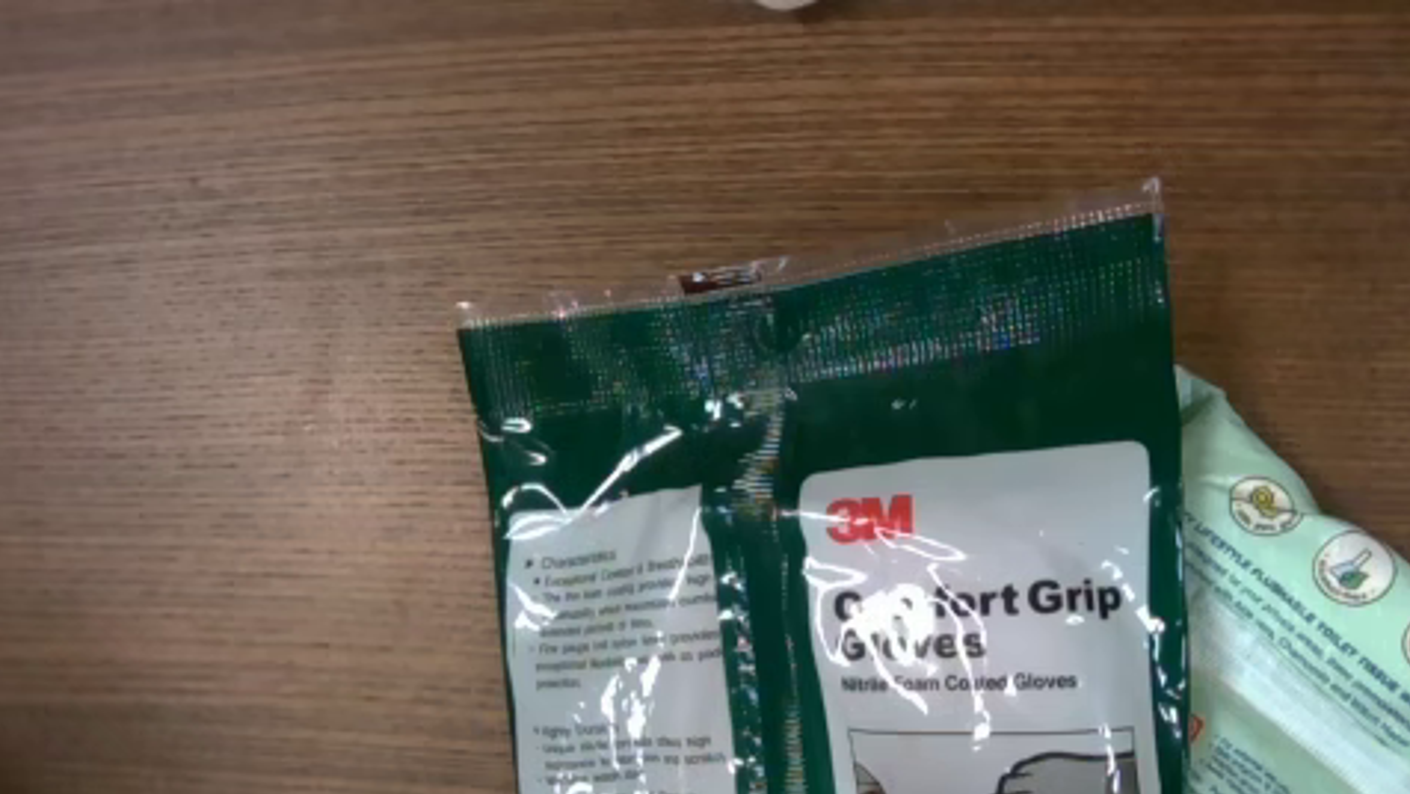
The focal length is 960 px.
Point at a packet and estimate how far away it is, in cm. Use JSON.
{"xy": [833, 463], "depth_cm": 17.6}
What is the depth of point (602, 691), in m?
0.194
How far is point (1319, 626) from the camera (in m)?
0.167
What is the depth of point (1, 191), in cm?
23.2
